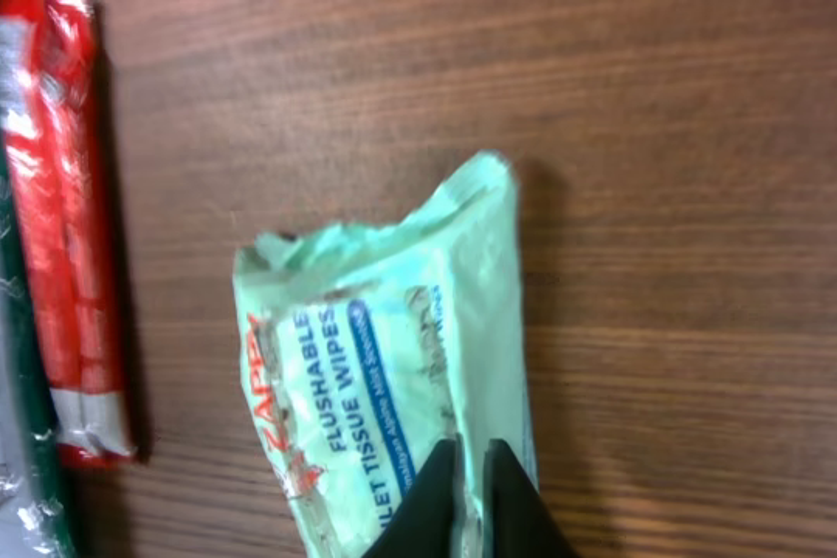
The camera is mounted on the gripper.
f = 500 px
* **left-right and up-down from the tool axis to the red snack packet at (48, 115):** Left by 12.6 cm; up by 5.4 cm
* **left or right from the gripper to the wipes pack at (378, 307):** Left
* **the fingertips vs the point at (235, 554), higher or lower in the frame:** Higher
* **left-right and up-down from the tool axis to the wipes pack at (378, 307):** Left by 2.0 cm; up by 2.2 cm
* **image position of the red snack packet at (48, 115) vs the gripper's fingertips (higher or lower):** Higher
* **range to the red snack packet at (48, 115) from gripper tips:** 15.9 cm
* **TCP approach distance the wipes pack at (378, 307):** 2.1 cm
